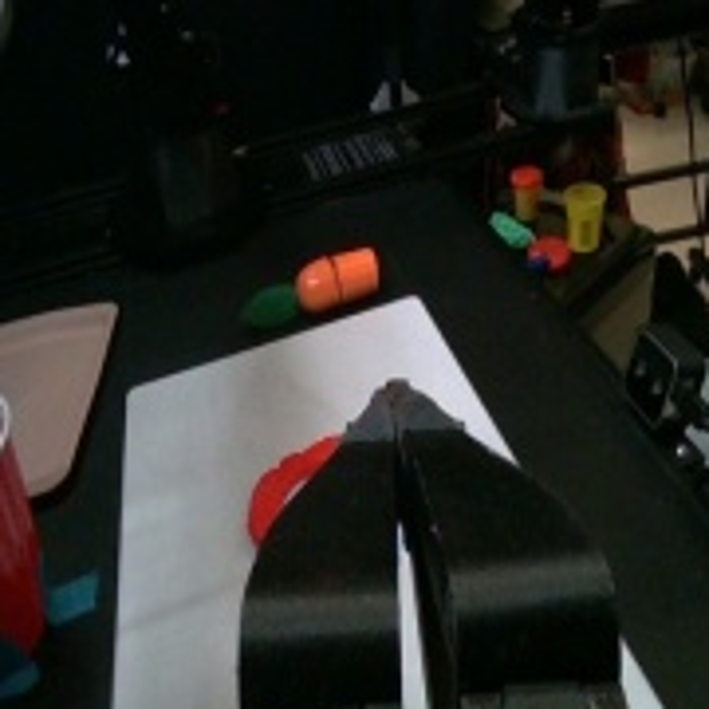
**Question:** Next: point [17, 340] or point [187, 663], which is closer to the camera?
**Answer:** Point [187, 663]

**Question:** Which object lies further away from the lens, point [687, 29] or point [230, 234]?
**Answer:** Point [687, 29]

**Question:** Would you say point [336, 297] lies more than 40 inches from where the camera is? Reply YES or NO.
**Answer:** NO

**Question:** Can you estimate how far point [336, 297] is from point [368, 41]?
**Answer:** 18.2 inches

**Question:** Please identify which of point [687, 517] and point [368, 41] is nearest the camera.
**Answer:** Point [687, 517]

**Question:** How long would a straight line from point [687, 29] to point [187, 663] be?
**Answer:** 39.0 inches

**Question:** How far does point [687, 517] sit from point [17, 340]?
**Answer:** 22.4 inches

